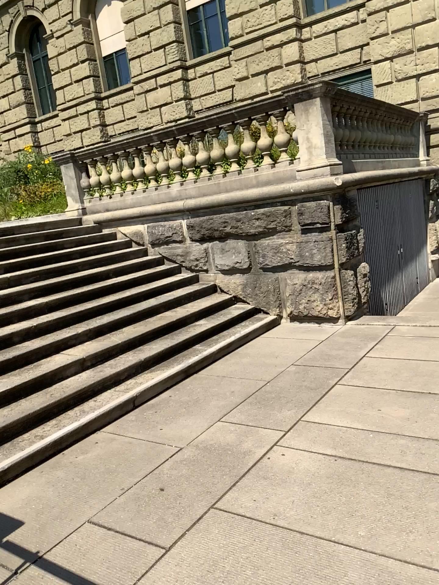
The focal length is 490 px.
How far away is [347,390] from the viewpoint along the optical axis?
13.2ft

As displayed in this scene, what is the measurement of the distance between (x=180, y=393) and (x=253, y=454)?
144 cm

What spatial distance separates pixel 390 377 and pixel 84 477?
262cm

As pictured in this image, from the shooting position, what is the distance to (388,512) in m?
2.42

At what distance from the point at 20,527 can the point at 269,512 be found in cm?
140

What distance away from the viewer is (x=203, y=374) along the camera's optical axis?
192 inches

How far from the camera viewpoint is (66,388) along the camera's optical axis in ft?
14.0

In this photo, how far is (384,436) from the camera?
10.5 ft

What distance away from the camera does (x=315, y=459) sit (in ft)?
9.88

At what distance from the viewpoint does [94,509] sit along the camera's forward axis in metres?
2.80

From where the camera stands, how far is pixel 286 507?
8.41ft

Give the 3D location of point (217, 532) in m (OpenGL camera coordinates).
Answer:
(-0.01, -1.23, -2.44)

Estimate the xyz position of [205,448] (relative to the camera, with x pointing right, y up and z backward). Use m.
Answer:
(-0.09, -1.11, -3.35)

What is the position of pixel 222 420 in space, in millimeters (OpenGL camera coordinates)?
(26, -1037, -3756)

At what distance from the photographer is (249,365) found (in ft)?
16.3

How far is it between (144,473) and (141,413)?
94 centimetres
